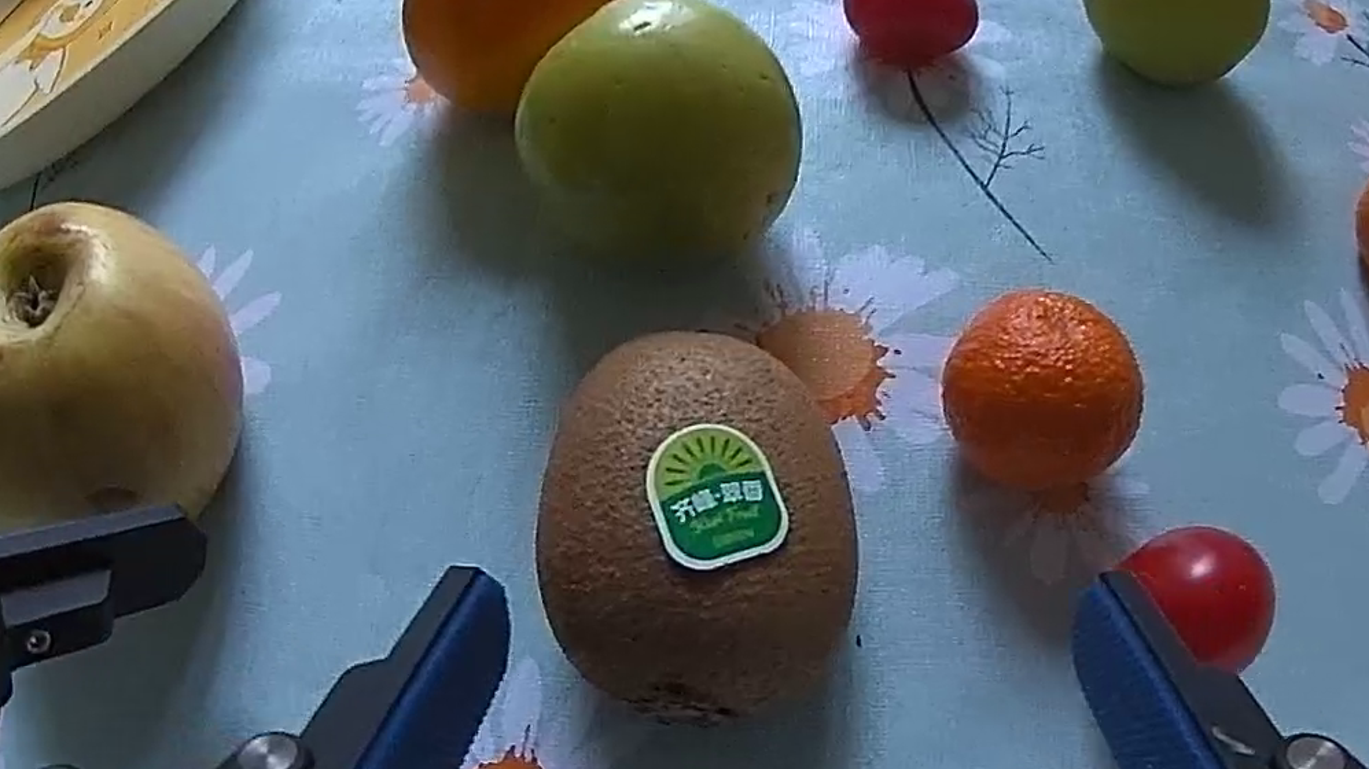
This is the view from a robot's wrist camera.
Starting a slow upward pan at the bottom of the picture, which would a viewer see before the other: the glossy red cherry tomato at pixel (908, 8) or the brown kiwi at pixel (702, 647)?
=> the brown kiwi
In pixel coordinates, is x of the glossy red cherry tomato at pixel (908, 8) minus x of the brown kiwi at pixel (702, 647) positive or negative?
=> positive
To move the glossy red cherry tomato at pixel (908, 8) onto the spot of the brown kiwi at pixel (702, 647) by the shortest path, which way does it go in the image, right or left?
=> left
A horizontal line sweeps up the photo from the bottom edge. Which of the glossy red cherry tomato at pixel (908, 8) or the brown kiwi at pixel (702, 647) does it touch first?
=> the brown kiwi
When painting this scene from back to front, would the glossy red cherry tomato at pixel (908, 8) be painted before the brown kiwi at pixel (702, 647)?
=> yes
